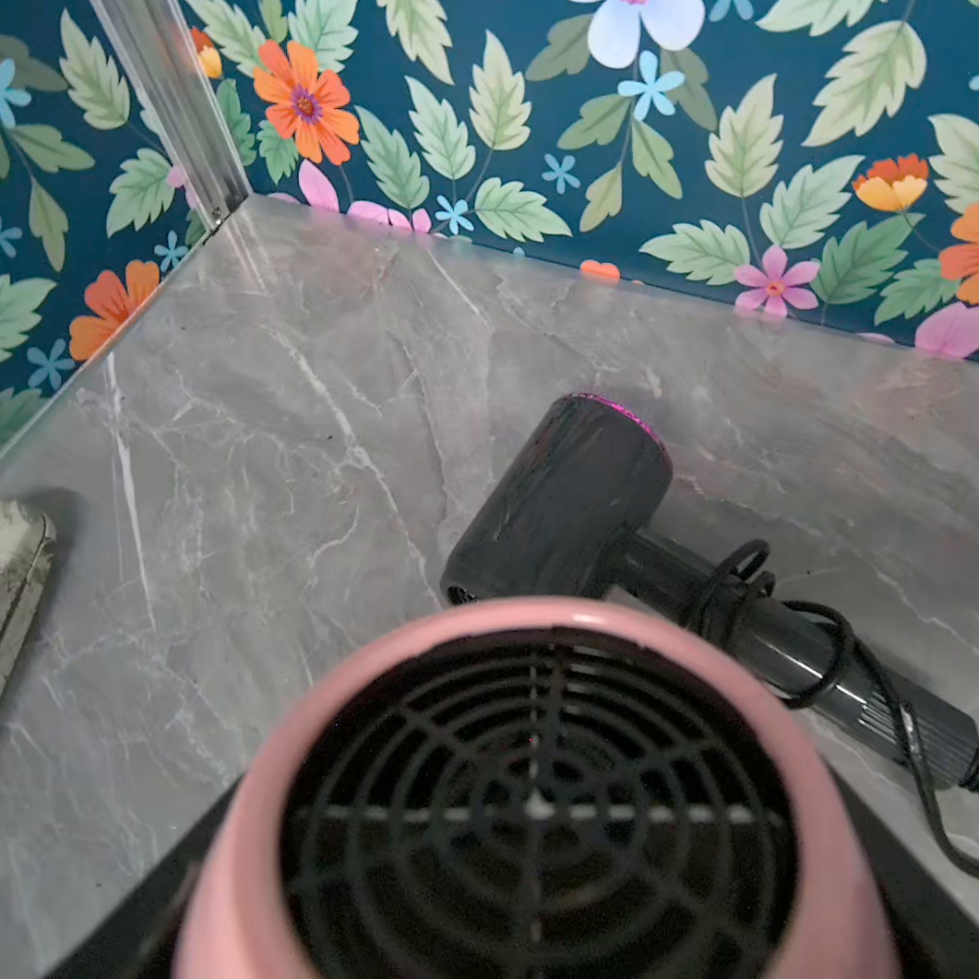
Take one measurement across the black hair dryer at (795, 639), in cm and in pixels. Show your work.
Physical size ≈ 23.3 cm
Edge pixels: (498, 484), (978, 736)
Apparent size = √((978 - 498)² + (736 - 484)²) = 542 px
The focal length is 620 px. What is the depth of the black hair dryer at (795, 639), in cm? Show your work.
Distance from the camera = focal length × physical size / apparent size = 620 × 23.3 / 542 = 26.7 cm
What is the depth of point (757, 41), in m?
0.344
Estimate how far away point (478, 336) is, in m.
0.436
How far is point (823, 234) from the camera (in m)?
0.410
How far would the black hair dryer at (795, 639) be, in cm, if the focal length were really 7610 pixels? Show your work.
Distance from the camera = focal length × physical size / apparent size = 7610 × 23.3 / 542 = 327.1 cm
